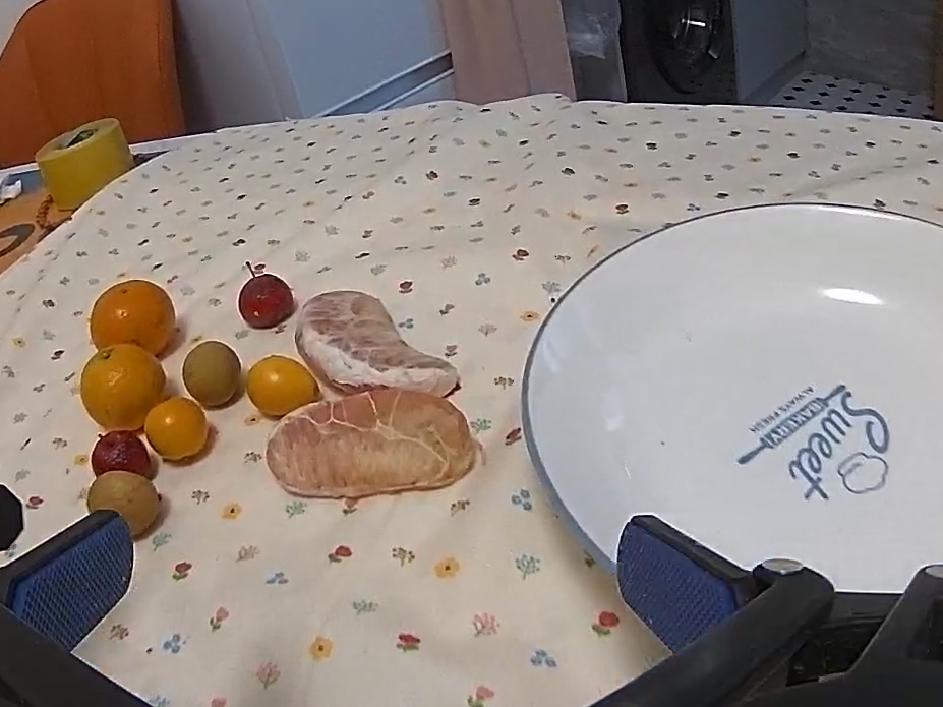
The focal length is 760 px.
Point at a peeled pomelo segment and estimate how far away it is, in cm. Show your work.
Pixel: (387, 438)
Endpoints: (267, 454), (470, 430)
Apparent size = √((470 - 267)² + (454 - 430)²) = 204 px
True size ≈ 7.3 cm
Distance = focal length × true size / apparent size = 760 × 7.3 / 204 = 27.2 cm
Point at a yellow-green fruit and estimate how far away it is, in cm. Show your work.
Pixel: (211, 374)
Endpoints: (190, 351), (234, 396)
Apparent size = √((234 - 190)² + (396 - 351)²) = 63 px
True size ≈ 2.7 cm
Distance = focal length × true size / apparent size = 760 × 2.7 / 63 = 32.6 cm
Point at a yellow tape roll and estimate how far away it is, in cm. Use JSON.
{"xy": [86, 159], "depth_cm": 57.9}
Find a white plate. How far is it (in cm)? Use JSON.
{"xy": [856, 393], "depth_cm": 22.7}
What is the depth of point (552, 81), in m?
1.304
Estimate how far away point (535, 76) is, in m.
1.291
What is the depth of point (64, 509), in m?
0.288
